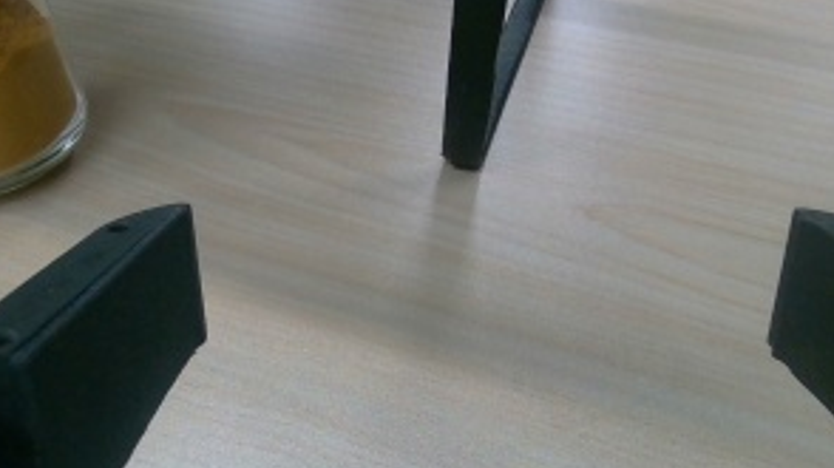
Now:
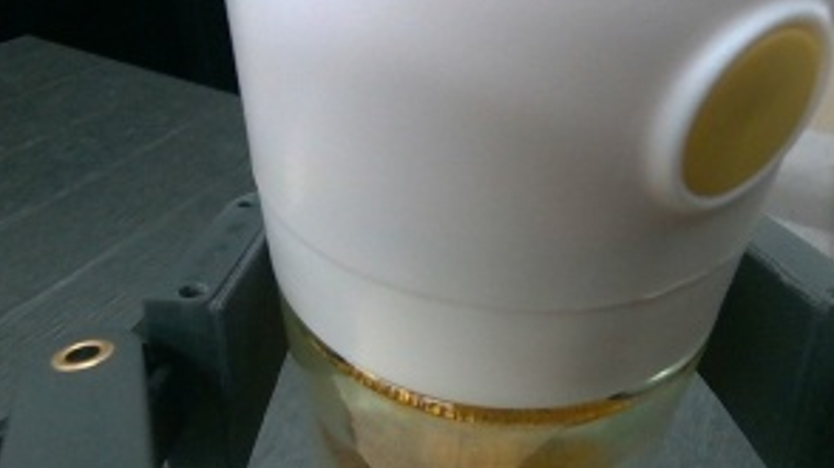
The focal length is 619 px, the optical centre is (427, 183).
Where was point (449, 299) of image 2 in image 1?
out of view
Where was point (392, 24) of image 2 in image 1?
out of view
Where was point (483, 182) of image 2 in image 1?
out of view
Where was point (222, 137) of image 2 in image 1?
out of view
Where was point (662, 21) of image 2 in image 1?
out of view
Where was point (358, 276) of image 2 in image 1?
out of view
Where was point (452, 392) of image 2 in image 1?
out of view
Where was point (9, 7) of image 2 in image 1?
out of view
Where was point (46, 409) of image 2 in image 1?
out of view
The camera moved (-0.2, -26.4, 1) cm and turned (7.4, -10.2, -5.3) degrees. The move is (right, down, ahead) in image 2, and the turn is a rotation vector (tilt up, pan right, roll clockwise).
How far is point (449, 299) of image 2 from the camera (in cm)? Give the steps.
In image 1: out of view, so can't triangulate
Depth ≈ 6.5 cm
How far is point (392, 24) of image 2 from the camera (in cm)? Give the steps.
In image 1: out of view, so can't triangulate
Depth ≈ 5.0 cm
